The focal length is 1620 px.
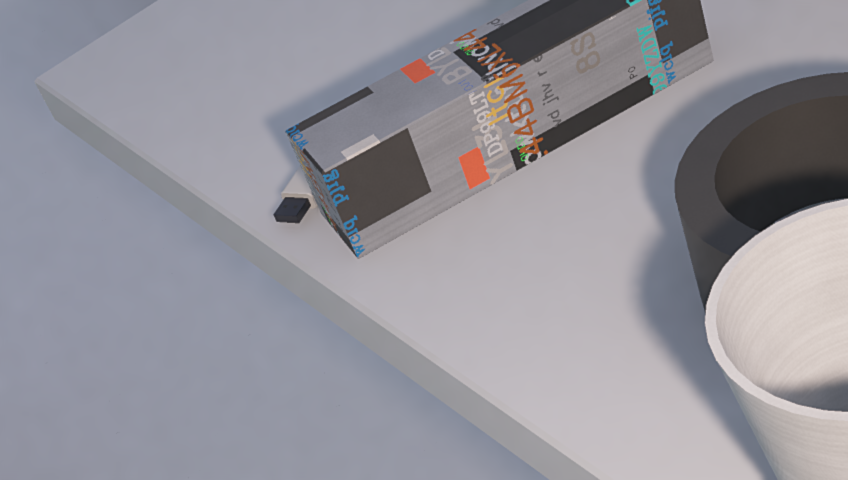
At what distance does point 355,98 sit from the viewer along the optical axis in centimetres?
66.8

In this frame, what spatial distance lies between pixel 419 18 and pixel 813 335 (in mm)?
349

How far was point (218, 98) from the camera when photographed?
2.602ft

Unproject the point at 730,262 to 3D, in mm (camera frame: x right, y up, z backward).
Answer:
(90, -7, -474)

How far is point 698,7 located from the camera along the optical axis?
2.220 feet

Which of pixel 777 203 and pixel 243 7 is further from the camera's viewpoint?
pixel 243 7

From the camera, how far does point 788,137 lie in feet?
1.928

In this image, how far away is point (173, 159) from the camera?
30.05 inches

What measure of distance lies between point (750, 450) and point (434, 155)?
193mm

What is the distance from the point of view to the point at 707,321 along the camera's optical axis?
45.8 cm

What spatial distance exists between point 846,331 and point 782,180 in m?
0.111

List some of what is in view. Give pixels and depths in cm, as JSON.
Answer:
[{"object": "box", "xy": [489, 108], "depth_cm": 65.5}]

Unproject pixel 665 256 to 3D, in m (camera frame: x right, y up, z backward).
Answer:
(0.091, -0.006, -0.611)

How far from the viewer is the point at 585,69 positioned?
667 millimetres

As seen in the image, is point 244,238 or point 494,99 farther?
point 244,238

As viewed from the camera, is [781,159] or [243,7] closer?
[781,159]

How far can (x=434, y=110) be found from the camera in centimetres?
64.5

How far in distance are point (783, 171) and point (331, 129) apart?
18.1cm
